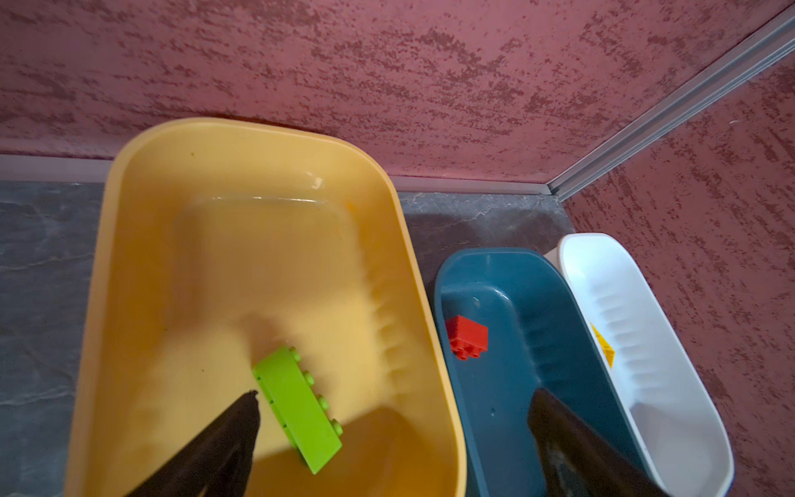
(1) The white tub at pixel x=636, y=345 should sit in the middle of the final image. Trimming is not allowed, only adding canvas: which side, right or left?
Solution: right
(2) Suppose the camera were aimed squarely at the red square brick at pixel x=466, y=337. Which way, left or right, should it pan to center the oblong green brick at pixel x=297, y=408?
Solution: left
